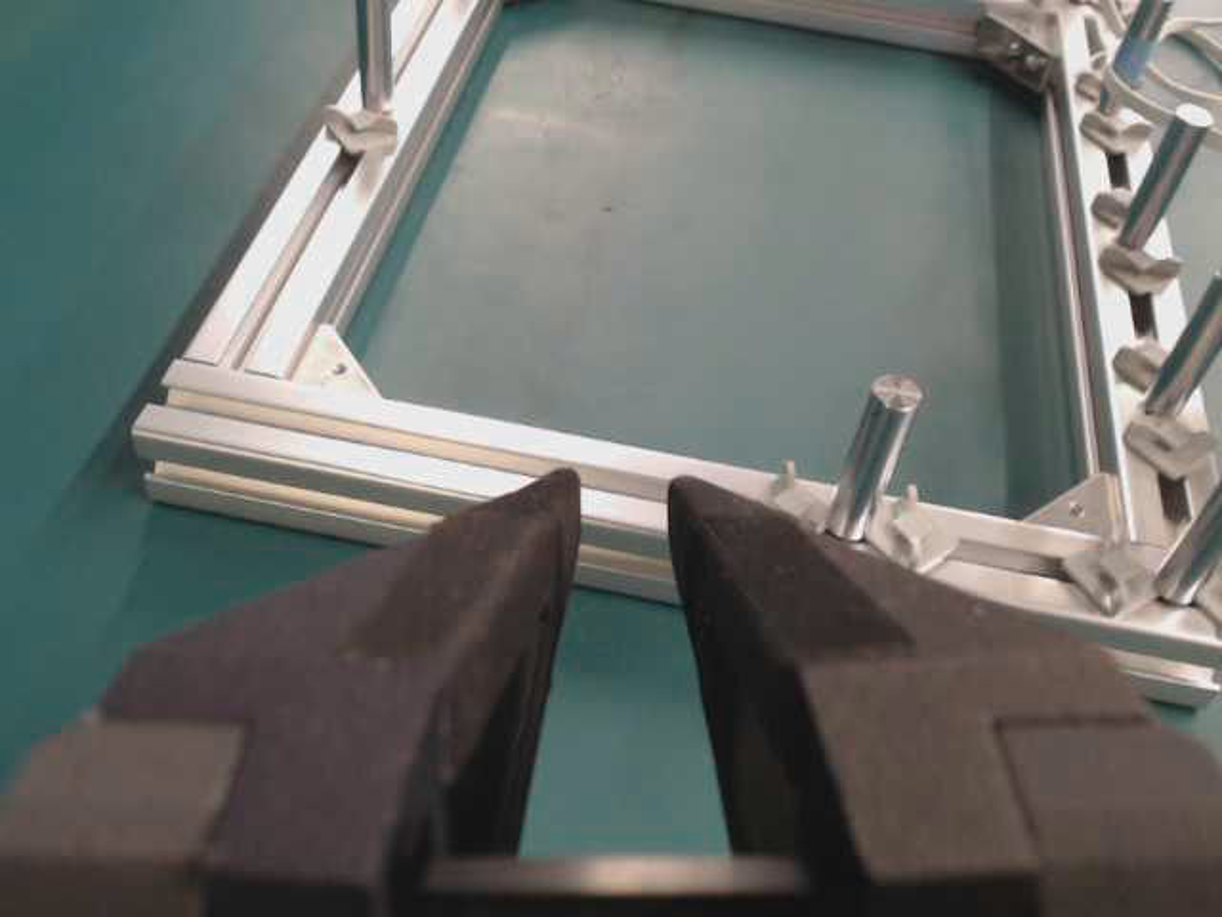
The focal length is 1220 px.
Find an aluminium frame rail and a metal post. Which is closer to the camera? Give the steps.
Aluminium frame rail: at (273, 430), depth ~ 33.7 cm
Metal post: at (898, 396), depth ~ 28.9 cm
Depths: 28.9 < 33.7
Answer: metal post
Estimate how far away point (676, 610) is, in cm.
34.0
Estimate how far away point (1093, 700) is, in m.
0.076
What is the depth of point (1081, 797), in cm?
6.8
